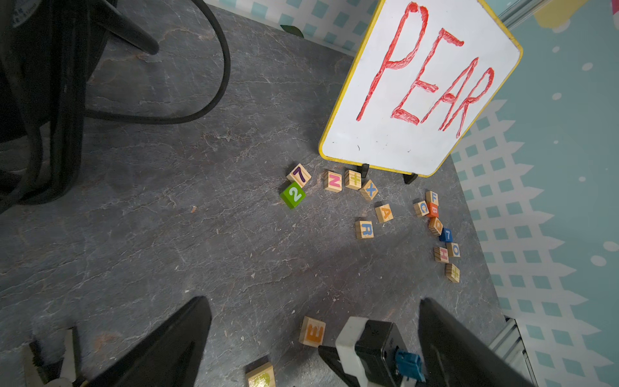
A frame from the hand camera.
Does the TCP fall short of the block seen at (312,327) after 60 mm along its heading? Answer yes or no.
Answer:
yes
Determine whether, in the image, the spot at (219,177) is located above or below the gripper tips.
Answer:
above
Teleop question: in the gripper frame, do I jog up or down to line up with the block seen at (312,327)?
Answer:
down
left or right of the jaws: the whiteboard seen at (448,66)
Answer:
right
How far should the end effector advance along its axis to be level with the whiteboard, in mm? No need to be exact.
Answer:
342 mm
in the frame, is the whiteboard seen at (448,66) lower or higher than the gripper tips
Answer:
higher
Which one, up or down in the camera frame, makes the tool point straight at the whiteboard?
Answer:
up
